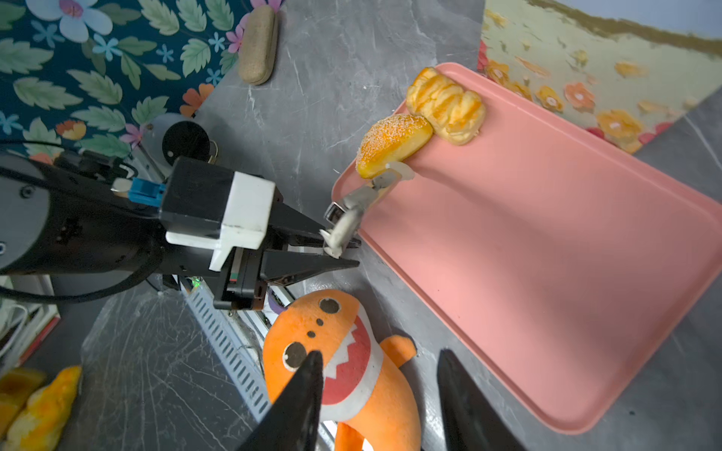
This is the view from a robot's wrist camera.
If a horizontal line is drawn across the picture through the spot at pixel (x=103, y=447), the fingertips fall above it.
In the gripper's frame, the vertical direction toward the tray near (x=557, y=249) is down.
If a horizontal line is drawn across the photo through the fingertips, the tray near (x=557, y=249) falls above it.
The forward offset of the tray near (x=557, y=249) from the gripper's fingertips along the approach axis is 17.8 centimetres.
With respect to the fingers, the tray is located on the right.
